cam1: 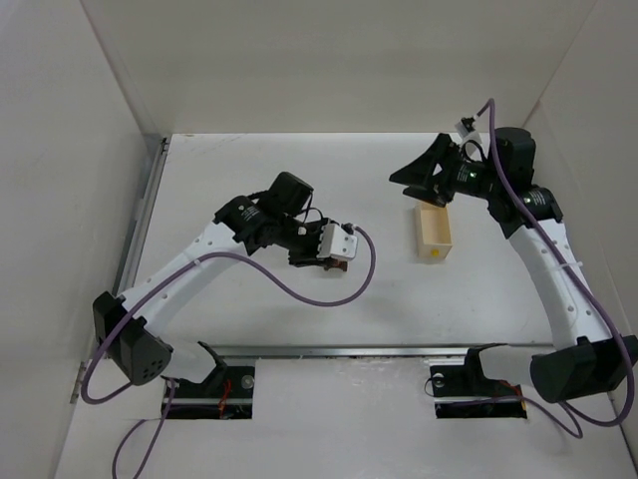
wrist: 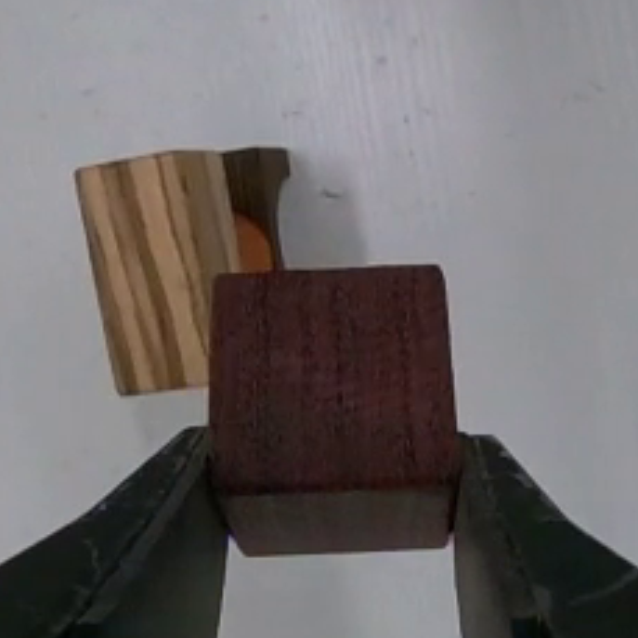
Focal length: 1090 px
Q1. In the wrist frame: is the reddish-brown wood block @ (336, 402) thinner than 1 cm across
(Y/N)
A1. N.

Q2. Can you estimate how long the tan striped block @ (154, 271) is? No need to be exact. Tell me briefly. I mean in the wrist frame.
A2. Roughly 6 cm at its longest.

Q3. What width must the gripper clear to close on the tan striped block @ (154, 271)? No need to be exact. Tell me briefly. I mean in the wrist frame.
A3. About 4 cm.

